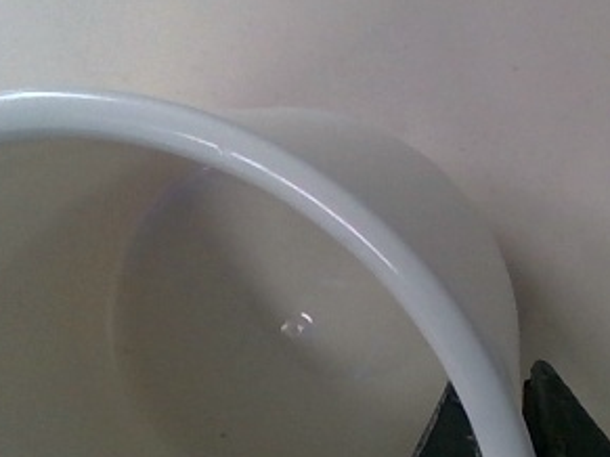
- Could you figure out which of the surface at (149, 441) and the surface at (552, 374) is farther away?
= surface at (149, 441)
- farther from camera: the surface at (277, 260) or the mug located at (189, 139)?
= surface at (277, 260)
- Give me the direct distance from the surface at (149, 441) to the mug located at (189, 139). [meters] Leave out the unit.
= 0.112
